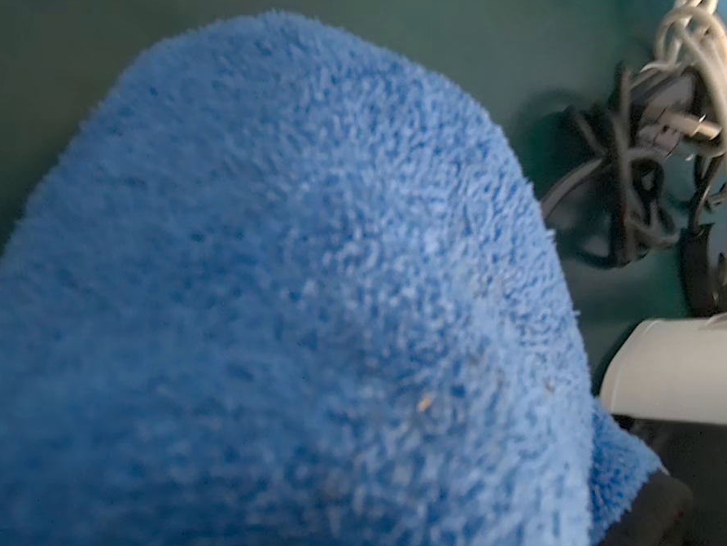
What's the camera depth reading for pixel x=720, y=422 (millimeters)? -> About 198mm from the camera.
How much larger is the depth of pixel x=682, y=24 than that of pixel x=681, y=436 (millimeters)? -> 70mm.
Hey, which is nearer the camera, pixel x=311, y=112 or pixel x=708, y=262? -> The nearer one is pixel x=311, y=112.
